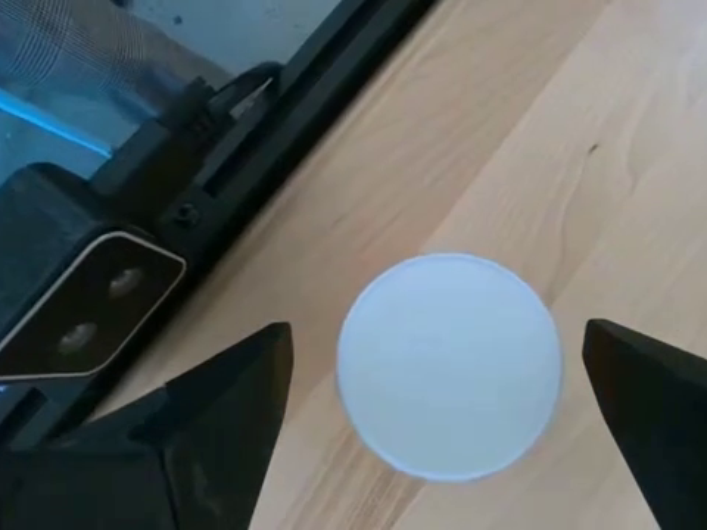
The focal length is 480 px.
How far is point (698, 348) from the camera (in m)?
0.164
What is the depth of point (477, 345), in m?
0.093
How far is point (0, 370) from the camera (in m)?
0.108
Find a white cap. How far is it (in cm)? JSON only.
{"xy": [451, 362], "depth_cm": 9.2}
